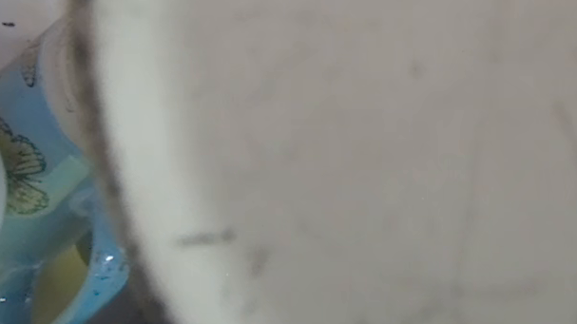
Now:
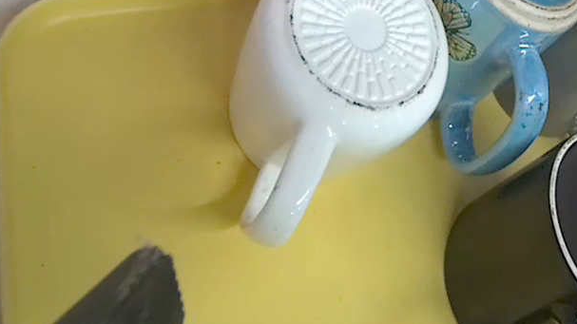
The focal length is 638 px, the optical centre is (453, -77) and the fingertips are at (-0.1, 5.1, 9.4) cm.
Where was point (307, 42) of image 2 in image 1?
out of view
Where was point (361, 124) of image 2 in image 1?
out of view
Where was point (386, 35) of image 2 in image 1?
out of view
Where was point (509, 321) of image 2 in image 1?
out of view
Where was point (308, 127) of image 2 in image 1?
out of view
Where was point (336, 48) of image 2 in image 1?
out of view
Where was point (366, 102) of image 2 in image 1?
out of view
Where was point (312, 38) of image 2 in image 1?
out of view
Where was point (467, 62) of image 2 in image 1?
[35, 215]
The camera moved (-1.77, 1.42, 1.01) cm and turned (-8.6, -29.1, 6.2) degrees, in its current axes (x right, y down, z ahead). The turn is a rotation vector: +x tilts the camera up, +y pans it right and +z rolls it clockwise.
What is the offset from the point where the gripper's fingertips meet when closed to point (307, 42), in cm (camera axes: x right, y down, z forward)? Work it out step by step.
In image 1: out of view, so can't triangulate
Depth by eye ≈ 27.2 cm
Right of the camera ≈ -6.2 cm
Down from the camera ≈ 4.7 cm
Offset = (right, down, depth) - fingertips = (-6.2, 4.7, 27.2) - (-0.1, 5.1, 9.4) = (-6.1, -0.4, 17.8) cm
Between the fingers? no
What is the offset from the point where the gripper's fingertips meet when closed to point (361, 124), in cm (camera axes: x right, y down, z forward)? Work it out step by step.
In image 1: out of view, so can't triangulate
Depth by eye ≈ 26.7 cm
Right of the camera ≈ -3.8 cm
Down from the camera ≈ 7.9 cm
Offset = (right, down, depth) - fingertips = (-3.8, 7.9, 26.7) - (-0.1, 5.1, 9.4) = (-3.7, 2.8, 17.3) cm
Between the fingers? no
